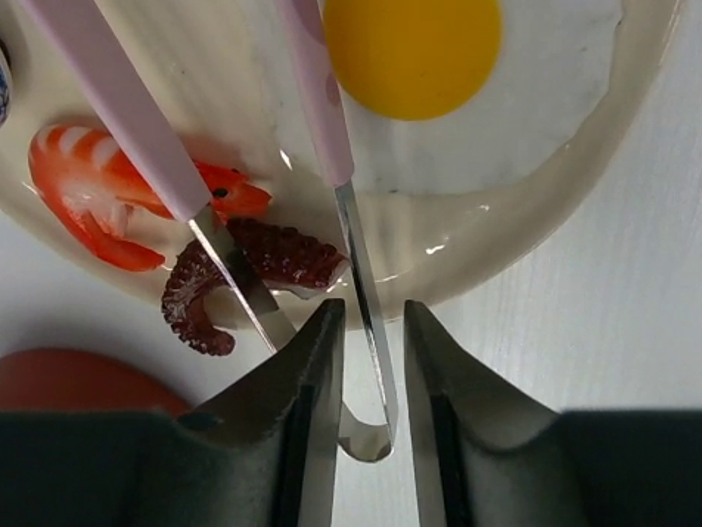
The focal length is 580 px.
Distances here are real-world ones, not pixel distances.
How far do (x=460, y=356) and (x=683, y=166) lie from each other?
0.085 meters

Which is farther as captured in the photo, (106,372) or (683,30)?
(106,372)

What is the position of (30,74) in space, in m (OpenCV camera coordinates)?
(-0.088, -0.052, 0.159)

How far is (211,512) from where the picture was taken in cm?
5.2

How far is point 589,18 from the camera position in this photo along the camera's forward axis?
117mm

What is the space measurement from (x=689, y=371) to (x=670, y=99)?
0.090 meters

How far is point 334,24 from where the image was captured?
0.128 m

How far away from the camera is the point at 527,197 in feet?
0.480

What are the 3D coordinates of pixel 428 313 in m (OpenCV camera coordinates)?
(0.018, 0.011, 0.131)

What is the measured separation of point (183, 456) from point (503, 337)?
0.154m

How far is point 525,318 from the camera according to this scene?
178mm

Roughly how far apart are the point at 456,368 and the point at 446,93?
0.214ft

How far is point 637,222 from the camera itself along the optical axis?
0.152 meters

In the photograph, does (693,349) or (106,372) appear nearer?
(693,349)

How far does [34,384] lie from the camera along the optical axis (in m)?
0.212

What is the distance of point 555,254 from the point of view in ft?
0.534

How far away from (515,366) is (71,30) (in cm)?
15.6

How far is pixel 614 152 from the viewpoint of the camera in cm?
13.3

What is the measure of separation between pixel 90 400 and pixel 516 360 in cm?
15.0

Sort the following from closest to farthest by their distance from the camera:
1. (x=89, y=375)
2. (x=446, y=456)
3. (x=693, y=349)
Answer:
(x=446, y=456) → (x=693, y=349) → (x=89, y=375)

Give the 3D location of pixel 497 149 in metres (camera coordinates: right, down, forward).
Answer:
(0.036, -0.028, 0.138)

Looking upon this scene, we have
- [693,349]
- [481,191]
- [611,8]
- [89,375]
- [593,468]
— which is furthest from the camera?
[89,375]

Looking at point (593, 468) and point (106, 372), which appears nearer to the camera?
point (593, 468)
